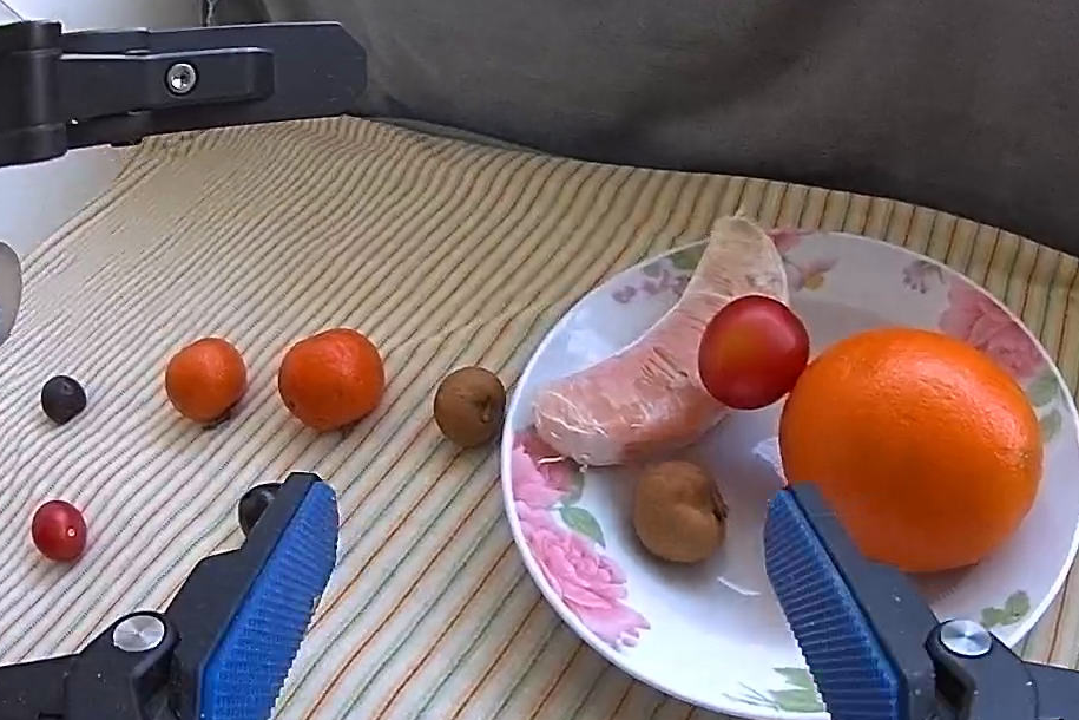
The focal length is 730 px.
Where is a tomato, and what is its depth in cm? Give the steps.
Position in the image: (754, 349)
Endpoints: (710, 395), (793, 312)
Apparent size = √((793 - 710)² + (395 - 312)²) = 117 px
Real size ≈ 3.4 cm
Distance from the camera = focal length · real size / apparent size = 730 · 3.4 / 117 = 21.2 cm
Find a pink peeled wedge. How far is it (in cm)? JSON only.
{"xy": [659, 371], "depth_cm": 22.2}
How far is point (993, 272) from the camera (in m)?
0.255
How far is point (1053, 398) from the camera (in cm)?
18.5
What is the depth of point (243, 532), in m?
0.237
